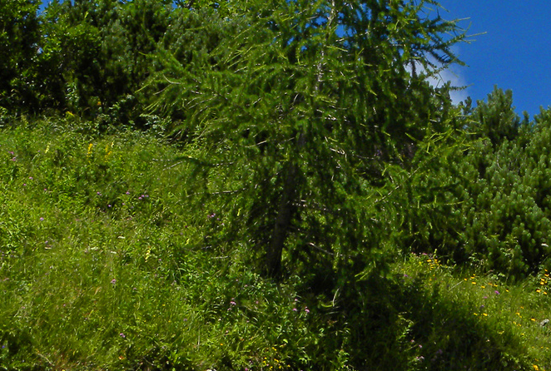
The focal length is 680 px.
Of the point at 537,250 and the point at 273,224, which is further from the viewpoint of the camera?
the point at 537,250

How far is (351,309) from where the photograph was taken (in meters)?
9.44

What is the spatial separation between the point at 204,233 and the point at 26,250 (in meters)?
2.34

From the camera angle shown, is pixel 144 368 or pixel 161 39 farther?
pixel 161 39

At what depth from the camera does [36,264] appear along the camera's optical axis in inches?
335

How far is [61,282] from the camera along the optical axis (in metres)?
8.24

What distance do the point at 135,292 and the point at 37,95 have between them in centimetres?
883

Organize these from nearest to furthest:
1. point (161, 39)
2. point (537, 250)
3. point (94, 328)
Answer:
point (94, 328)
point (537, 250)
point (161, 39)

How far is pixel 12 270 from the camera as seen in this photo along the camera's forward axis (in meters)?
8.18

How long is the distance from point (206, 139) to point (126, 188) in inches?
116

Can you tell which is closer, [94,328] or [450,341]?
[94,328]

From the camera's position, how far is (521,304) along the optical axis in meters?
11.8

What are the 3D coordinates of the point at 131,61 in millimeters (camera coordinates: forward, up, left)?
(15909, 2860, 3171)

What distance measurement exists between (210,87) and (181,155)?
1838 mm

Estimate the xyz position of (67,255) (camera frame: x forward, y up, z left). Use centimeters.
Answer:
(887, -79, 241)

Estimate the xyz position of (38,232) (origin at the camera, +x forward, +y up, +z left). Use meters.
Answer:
(9.28, -0.53, 2.88)

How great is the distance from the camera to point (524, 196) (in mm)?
13320

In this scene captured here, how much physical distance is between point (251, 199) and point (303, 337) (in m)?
1.86

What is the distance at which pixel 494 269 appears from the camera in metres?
12.8

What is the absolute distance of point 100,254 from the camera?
9.28 m

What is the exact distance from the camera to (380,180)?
8890mm

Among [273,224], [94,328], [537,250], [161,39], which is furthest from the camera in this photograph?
[161,39]

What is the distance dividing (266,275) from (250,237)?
559mm
